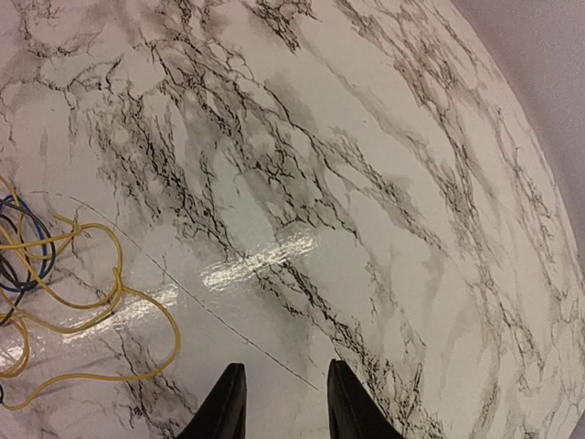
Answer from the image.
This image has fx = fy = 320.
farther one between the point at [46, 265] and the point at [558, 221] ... The point at [558, 221].
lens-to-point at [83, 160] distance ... 16.4 cm.
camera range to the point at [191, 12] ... 21.2 cm.
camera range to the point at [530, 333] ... 23.7 cm.
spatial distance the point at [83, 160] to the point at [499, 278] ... 33.8 cm.
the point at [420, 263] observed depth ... 21.3 cm.
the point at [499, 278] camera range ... 23.6 cm.
